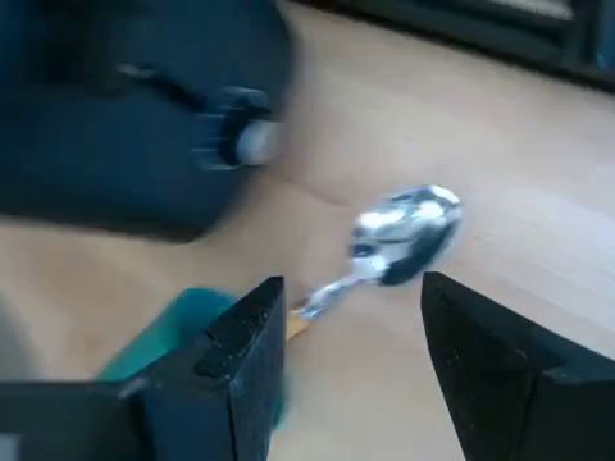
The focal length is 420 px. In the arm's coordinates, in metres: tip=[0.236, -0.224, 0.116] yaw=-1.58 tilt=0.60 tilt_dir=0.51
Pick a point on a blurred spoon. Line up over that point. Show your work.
Blurred spoon: at (393, 243)
Spot straight below the gripper: (400, 295)
Offset right in the image ≈ -0.001 m
Offset up in the image ≈ 0.026 m
Image right, in the arm's axes = (cos(yaw), sin(yaw)) = (cos(-1.58), sin(-1.58)) = (-0.009, -1.000)
Image up, in the arm's axes = (-sin(yaw), cos(yaw)) = (1.000, -0.009)
Move = offset right * image right + offset up * image up = -0.001 * (-0.009, -1.000) + 0.026 * (1.000, -0.009) = (0.026, 0.001) m
New position = tip + move = (0.236, -0.224) + (0.026, 0.001) = (0.262, -0.223) m
Distance to move = sqrt(0.026^2 + 0.001^2) = 0.026 m
Lined up already (within 0.02 m)? 0.026 >= 0.02, so no
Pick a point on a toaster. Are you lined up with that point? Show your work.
Toaster: at (67, 104)
Spot straight below the gripper: (400, 295)
Offset right in the image ≈ -0.073 m
Offset up in the image ≈ 0.053 m
Image right, in the arm's axes = (cos(yaw), sin(yaw)) = (cos(-1.58), sin(-1.58)) = (-0.009, -1.000)
Image up, in the arm's axes = (-sin(yaw), cos(yaw)) = (1.000, -0.009)
Move = offset right * image right + offset up * image up = -0.073 * (-0.009, -1.000) + 0.053 * (1.000, -0.009) = (0.054, 0.073) m
New position = tip + move = (0.236, -0.224) + (0.054, 0.073) = (0.290, -0.151) m
Distance to move = sqrt(0.054^2 + 0.073^2) = 0.091 m
Lined up (within 0.02 m)? 0.091 >= 0.02, so no
